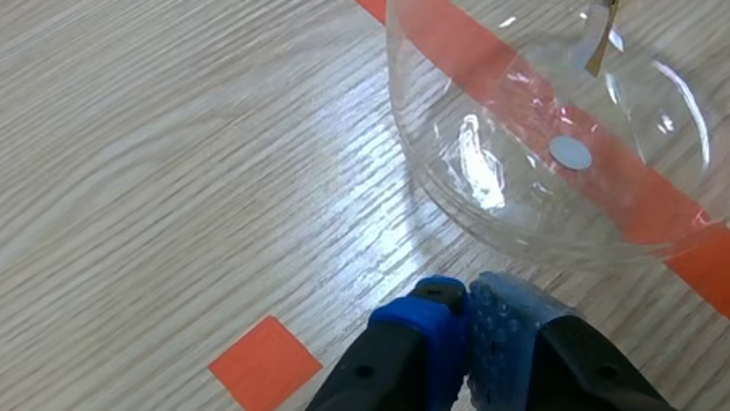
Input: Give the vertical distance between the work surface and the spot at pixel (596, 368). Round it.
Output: Its height is 6 centimeters.
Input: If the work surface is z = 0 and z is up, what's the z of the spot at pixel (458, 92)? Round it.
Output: It's 0 centimeters up.
